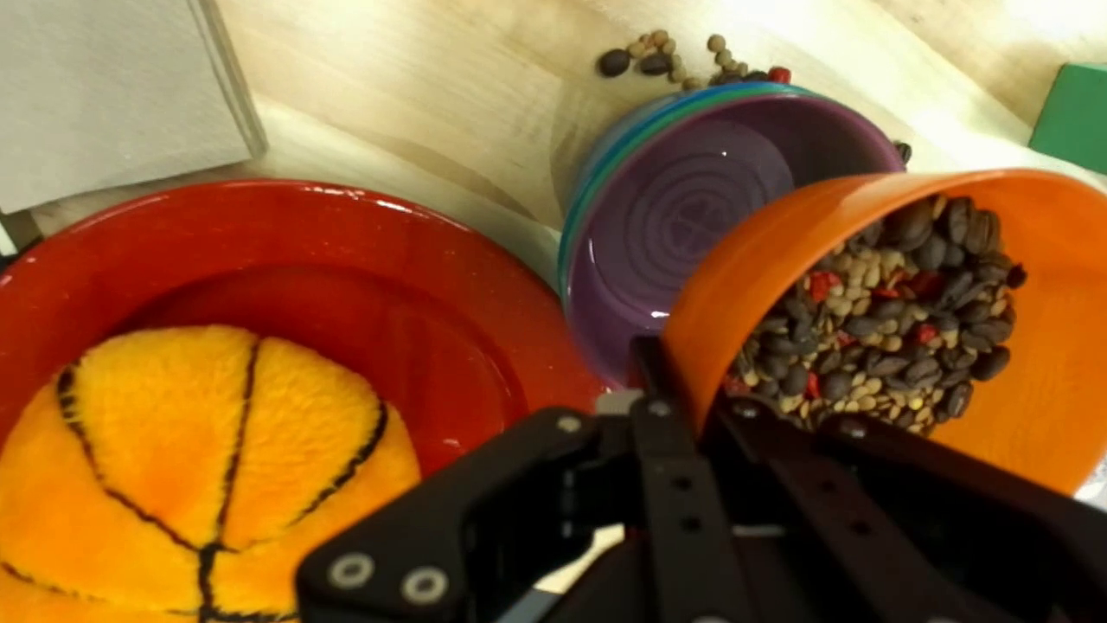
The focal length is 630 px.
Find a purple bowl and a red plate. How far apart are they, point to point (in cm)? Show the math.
Purple bowl: at (771, 144), depth ≈ 23.5 cm
Red plate: at (324, 265), depth ≈ 23.3 cm
Difference in the image plane ≈ 17.1 cm
Depth difference = 23.5 - 23.3 = 0.2 cm
Total distance = √(difference in the image plane² + depth difference²) = √(17.1² + 0.2²) = 17.1 cm
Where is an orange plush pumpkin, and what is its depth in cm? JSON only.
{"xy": [205, 448], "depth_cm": 18.2}
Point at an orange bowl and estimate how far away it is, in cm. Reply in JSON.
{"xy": [1032, 427], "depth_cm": 18.7}
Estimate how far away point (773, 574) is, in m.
0.086
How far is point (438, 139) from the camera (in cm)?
23.0
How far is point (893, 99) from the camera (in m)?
0.254
